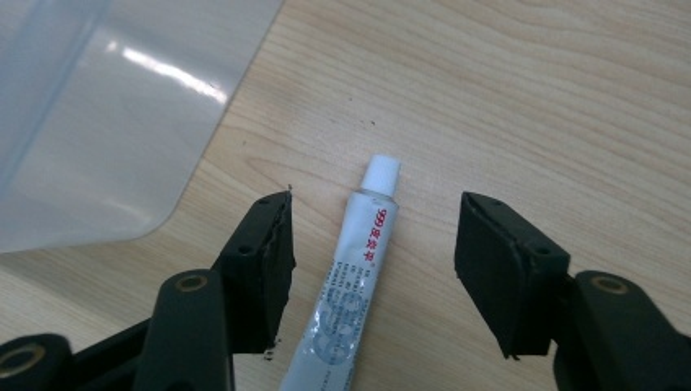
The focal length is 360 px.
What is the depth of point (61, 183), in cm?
16.7
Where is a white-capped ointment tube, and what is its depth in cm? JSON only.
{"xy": [323, 364], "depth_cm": 14.6}
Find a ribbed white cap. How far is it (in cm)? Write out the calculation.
Location: (380, 181)
Endpoints: (377, 191), (387, 156)
Apparent size = √((387 - 377)² + (191 - 156)²) = 36 px
Real size ≈ 1.5 cm
Distance from the camera = focal length · real size / apparent size = 360 · 1.5 / 36 = 15.0 cm
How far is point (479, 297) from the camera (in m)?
0.088
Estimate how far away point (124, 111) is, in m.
0.170
